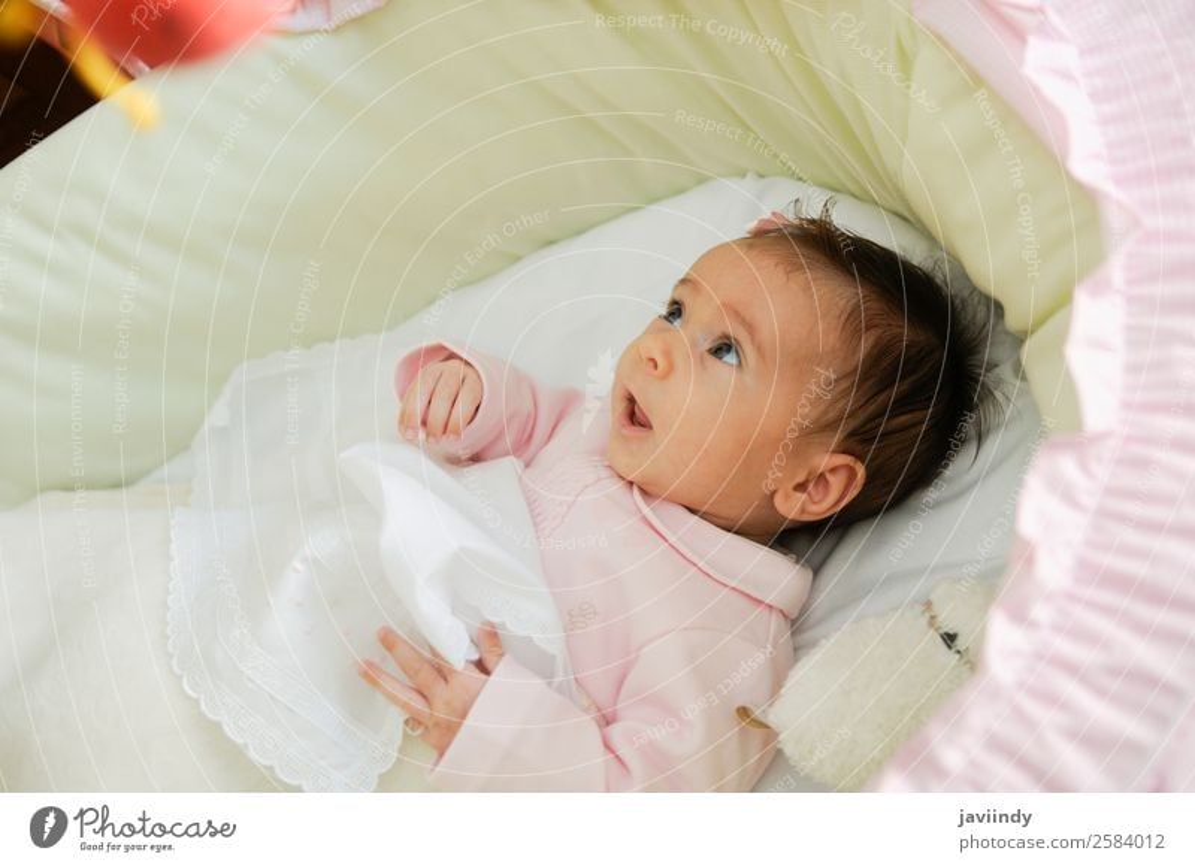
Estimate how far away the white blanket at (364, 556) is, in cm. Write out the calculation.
Endpoints: (375, 338), (373, 787)
Real size ≈ 20.9 cm
Size in pixels = √((375 - 373)² + (787 - 338)²) = 449 px
Focal length ≈ 1200 px
Distance from the camera = focal length · real size / size in pixels = 1200 · 20.9 / 449 = 55.9 cm
